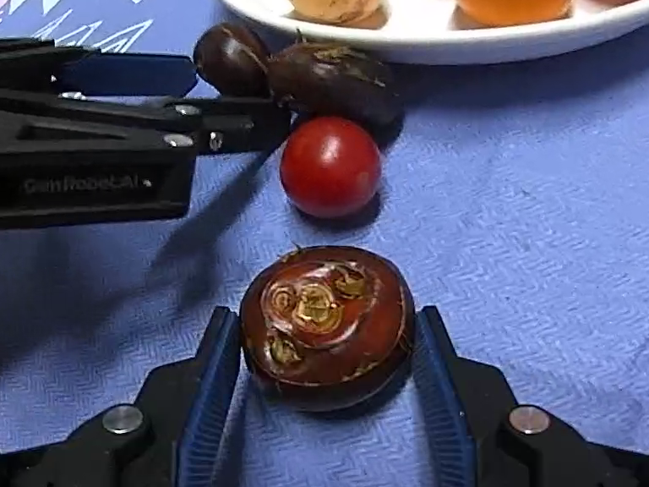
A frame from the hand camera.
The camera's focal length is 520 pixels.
> Where would you grab the white plate at column 437, row 42, its right or left side, to pull it in toward the middle of the image?
(a) right
(b) left
b
> With y pointing up, when moving the mouse from the dark fruit at column 329, row 317 to the red cherry tomato at column 329, row 165, is the vertical offset negative or positive?
(a) positive
(b) negative
a
